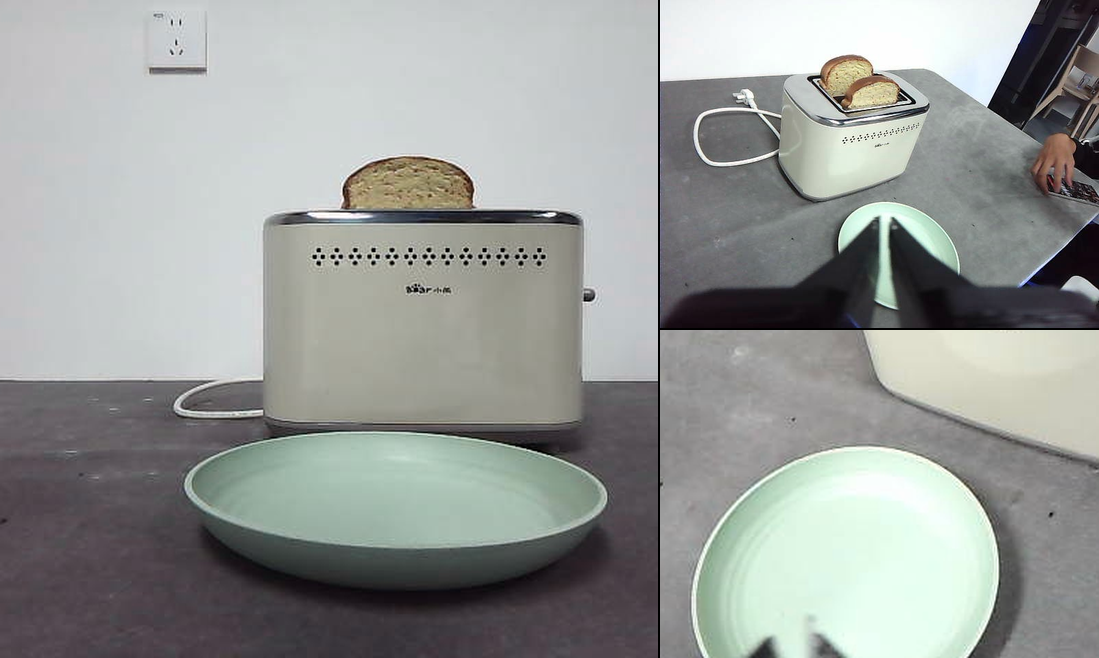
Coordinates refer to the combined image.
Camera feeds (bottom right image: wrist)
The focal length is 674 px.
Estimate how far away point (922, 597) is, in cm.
42.1
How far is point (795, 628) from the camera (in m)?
0.435
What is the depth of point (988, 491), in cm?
45.4
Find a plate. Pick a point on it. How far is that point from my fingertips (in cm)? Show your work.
Where the fingertips would meet: at (795, 653), depth ~ 13.4 cm
Plate: at (848, 577), depth ~ 44.3 cm
Ahead = object depth - fingertip depth = 44.3 - 13.4 = 30.9 cm
Right of the fingertips ~ 3.4 cm
Down from the fingertips ~ 1.0 cm
Total distance = sqrt(ahead**2 + right**2 + down**2) = sqrt(30.9**2 + 3.4**2 + 1.0**2) = 31.1 cm
